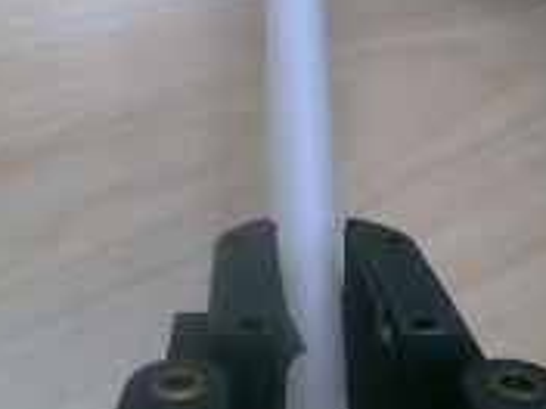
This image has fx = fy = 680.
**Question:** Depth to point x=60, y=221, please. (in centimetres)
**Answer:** Around 14 centimetres.

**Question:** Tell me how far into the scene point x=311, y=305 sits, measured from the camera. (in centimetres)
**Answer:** That's 10 centimetres.

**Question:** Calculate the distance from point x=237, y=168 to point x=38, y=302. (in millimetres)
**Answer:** 56 millimetres

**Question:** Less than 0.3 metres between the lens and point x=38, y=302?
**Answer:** yes

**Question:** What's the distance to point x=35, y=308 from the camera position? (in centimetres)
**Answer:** About 13 centimetres from the camera.

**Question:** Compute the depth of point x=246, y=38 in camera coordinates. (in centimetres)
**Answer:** Looks like 19 centimetres.

